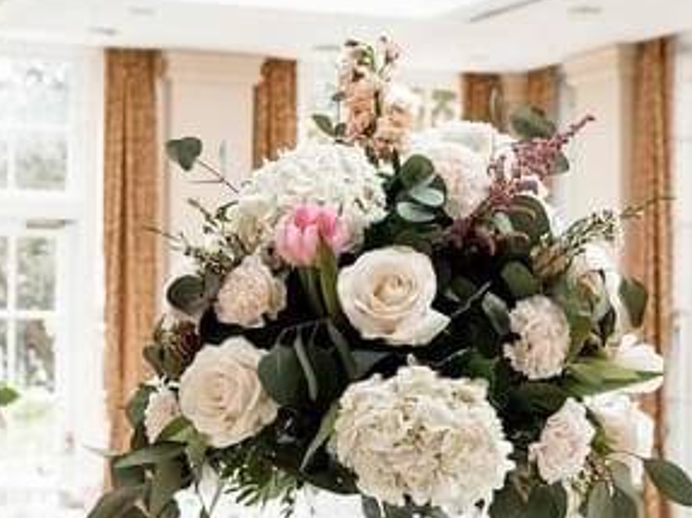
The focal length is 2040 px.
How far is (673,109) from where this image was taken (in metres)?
13.4

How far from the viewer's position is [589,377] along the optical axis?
2.45m

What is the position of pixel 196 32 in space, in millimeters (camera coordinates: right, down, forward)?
(-973, -1476, 13429)

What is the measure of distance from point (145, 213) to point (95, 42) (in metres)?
1.21

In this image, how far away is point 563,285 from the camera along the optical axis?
2462 millimetres

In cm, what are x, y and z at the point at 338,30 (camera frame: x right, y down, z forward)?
(-4, -148, 1327)

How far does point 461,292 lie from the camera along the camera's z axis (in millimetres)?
2438

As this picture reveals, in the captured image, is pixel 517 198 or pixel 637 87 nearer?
pixel 517 198

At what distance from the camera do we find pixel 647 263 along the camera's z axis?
1346 centimetres

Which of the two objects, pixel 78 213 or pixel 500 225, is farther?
pixel 78 213

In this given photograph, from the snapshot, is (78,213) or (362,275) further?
(78,213)

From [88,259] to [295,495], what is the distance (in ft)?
38.7

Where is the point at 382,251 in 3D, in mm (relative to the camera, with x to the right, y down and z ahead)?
(42, -8, 2367)

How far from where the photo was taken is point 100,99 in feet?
46.8

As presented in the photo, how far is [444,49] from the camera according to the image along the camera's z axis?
14.1 m

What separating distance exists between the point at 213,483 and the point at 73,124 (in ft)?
39.2

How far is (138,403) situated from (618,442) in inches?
24.0

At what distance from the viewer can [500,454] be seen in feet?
7.52

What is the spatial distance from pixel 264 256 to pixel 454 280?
0.23 m

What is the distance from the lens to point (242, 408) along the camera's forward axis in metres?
2.35

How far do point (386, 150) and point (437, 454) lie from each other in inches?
17.8
